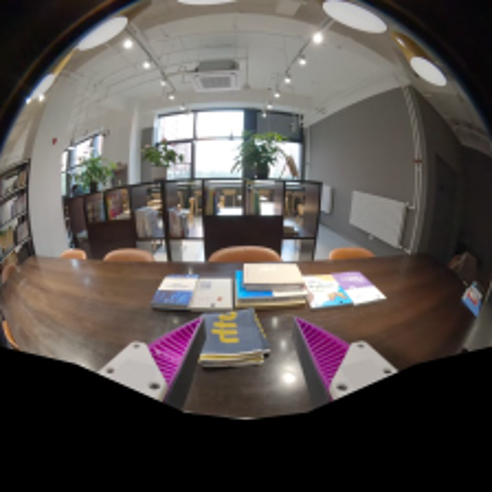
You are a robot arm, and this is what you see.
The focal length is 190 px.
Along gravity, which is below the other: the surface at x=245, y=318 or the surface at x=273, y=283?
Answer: It's the surface at x=245, y=318.
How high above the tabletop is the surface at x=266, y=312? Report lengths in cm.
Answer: Its height is 0.0 centimeters.
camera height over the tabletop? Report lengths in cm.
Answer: It's 44.4 centimeters up.
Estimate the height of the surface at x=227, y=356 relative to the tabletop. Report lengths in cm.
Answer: It's 3.3 centimeters up.
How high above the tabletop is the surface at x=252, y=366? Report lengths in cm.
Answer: Its height is 0.0 centimeters.
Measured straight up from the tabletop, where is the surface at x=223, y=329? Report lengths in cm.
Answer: Its height is 4.2 centimeters.
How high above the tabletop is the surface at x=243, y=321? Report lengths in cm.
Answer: It's 4.1 centimeters up.
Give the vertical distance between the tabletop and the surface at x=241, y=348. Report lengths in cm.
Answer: It's 3.7 centimeters up.
